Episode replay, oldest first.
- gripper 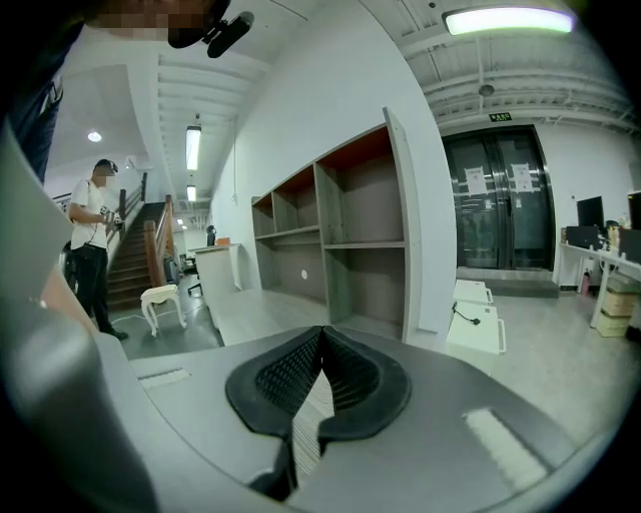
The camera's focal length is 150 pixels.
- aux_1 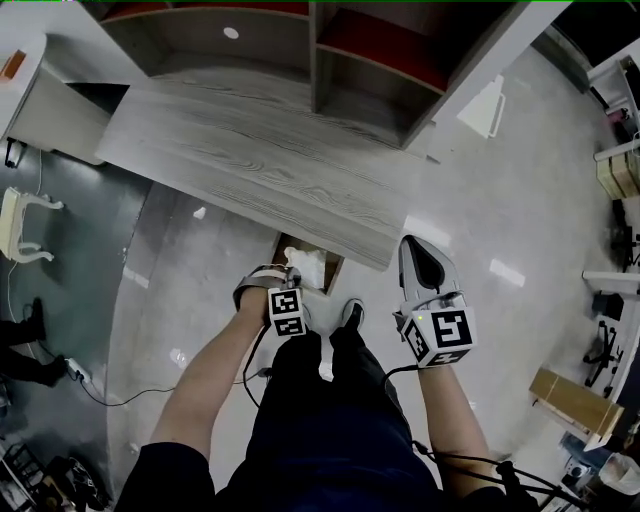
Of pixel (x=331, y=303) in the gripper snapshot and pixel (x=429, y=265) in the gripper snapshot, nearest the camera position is pixel (x=429, y=265) in the gripper snapshot.
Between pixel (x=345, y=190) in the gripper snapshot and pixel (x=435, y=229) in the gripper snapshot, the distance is 0.32 m.
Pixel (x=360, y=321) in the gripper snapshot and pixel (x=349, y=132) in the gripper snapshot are 0.67 m apart.
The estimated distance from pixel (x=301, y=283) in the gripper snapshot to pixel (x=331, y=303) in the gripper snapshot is 0.34 m.
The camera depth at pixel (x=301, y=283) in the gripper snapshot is 0.80 m.
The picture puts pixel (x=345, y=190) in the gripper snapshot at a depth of 0.51 m.
